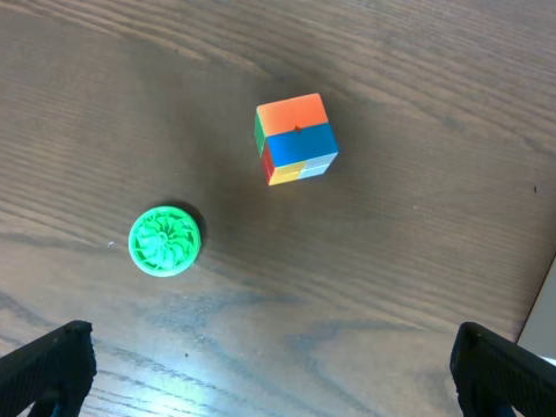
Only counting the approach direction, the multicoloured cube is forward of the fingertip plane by 19.6 cm.
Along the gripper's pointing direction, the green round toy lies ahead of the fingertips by 16.8 cm.
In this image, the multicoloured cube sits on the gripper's right.
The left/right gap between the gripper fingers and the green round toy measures 7.6 cm to the left.
